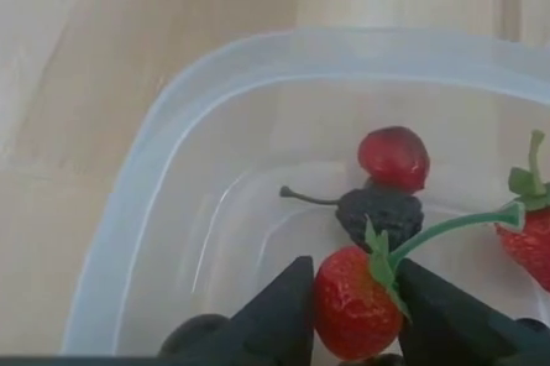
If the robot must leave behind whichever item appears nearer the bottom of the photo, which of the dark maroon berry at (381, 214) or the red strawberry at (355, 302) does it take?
The dark maroon berry.
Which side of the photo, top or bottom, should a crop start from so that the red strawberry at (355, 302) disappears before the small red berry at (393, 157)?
Bottom.
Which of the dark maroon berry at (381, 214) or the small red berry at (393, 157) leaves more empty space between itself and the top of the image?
The dark maroon berry.
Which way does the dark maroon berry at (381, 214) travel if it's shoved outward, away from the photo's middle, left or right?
Right.
